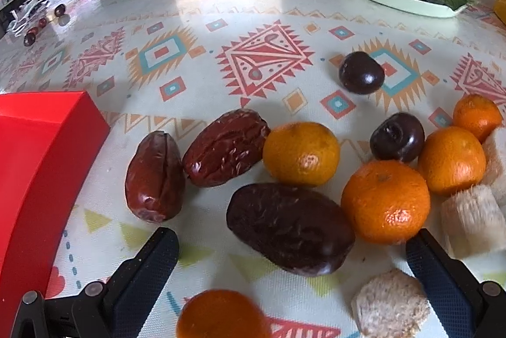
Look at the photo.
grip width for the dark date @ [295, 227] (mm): 30
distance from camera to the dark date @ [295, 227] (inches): 4
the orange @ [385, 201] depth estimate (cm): 9
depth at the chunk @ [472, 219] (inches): 4
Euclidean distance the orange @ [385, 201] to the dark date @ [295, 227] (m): 0.03
